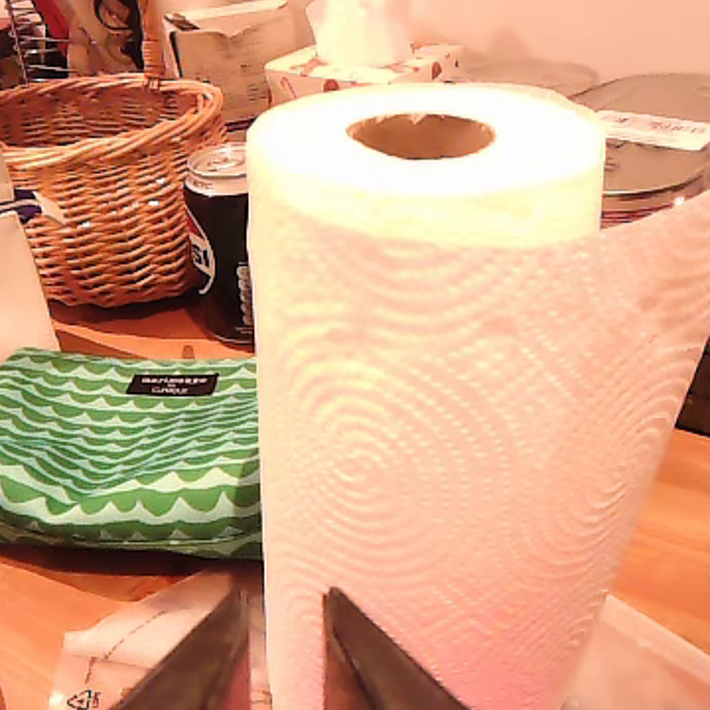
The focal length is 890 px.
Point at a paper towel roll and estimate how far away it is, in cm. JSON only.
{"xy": [480, 357], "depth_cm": 19.8}
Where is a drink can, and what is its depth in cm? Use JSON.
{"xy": [215, 188], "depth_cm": 51.8}
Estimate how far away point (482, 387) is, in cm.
20.3
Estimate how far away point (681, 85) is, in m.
0.538
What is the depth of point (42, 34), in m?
0.827
